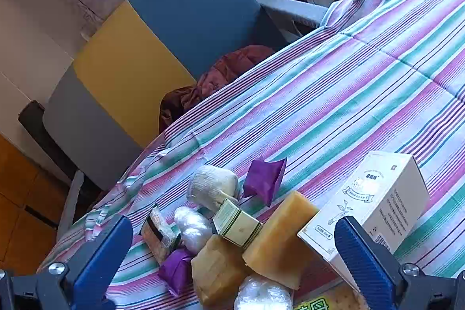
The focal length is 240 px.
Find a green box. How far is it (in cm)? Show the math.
Pixel: (239, 225)
Endpoints: (224, 238), (245, 211)
Size in the image = √((245 - 224)² + (238 - 211)²) = 34 px
Real size ≈ 3.1 cm
Distance = focal length × real size / size in the image = 240 × 3.1 / 34 = 21.9 cm
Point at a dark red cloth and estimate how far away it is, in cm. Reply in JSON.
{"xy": [219, 79], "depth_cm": 59.6}
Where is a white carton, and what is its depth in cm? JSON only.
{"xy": [372, 209], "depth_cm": 13.9}
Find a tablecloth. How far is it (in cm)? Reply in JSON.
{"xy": [432, 90], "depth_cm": 21.3}
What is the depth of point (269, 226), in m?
0.189
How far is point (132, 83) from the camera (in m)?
0.889
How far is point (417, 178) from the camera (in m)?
0.143
